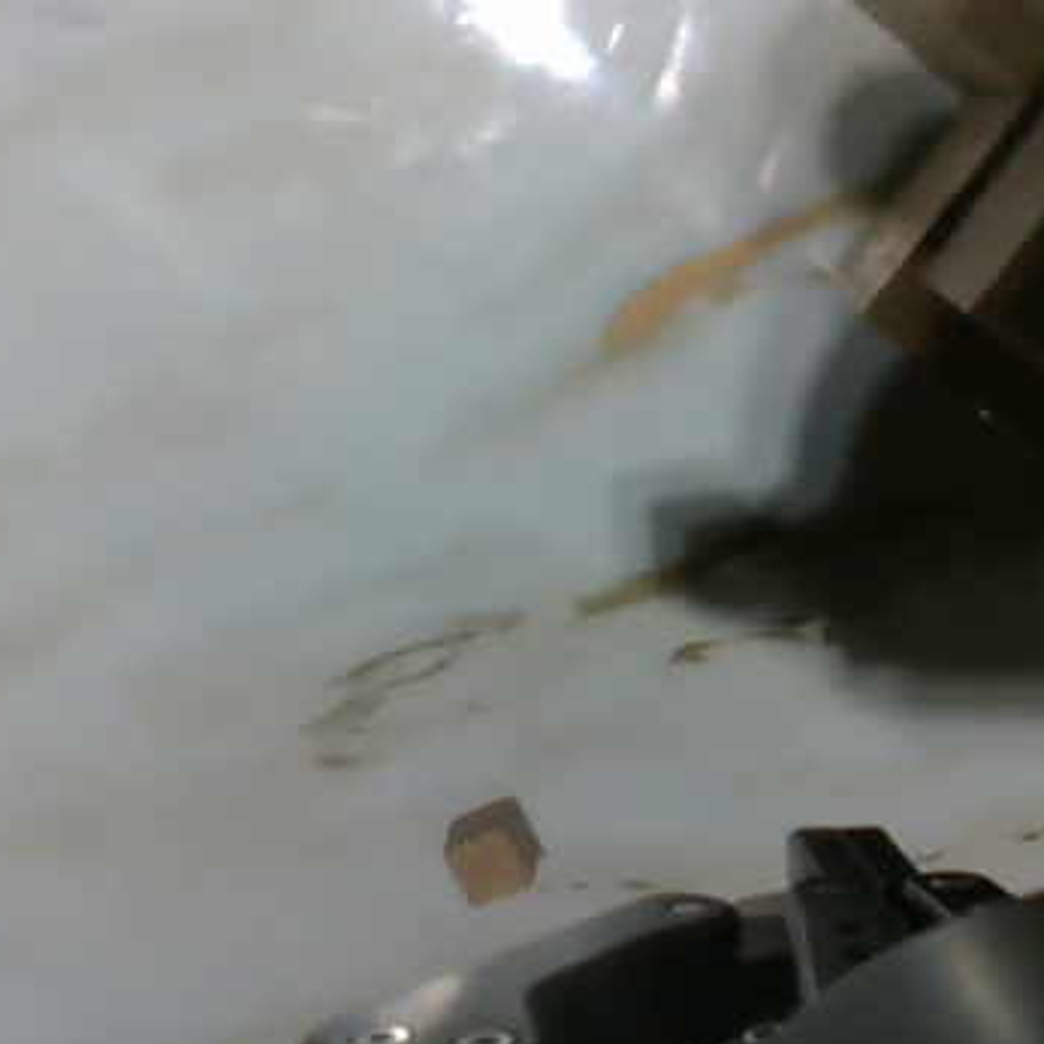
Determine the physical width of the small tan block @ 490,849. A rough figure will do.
around 24mm
